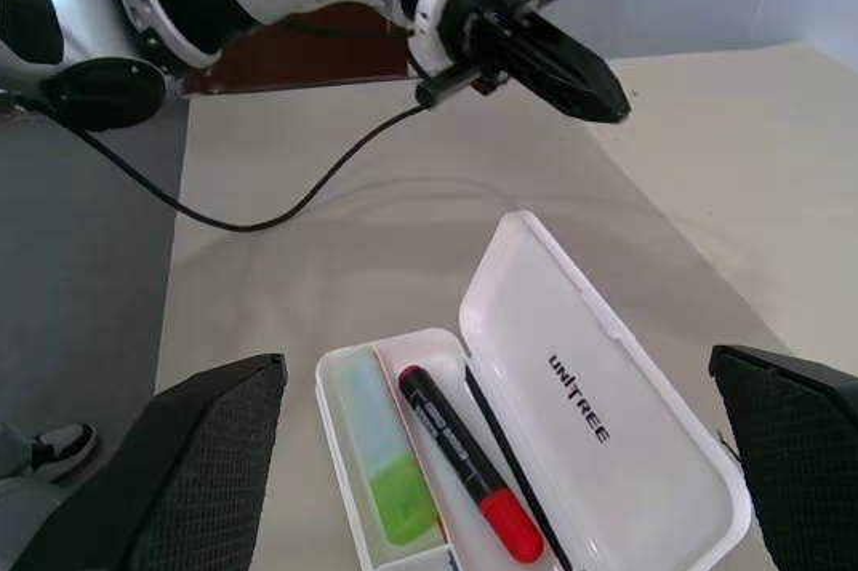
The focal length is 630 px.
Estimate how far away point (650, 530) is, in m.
0.240
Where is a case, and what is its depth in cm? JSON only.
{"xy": [645, 504], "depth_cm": 24.3}
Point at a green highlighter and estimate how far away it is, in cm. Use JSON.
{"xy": [404, 503], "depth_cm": 30.0}
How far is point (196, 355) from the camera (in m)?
0.380
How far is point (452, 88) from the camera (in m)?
0.320
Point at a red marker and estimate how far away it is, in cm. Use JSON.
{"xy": [493, 496], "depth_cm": 29.8}
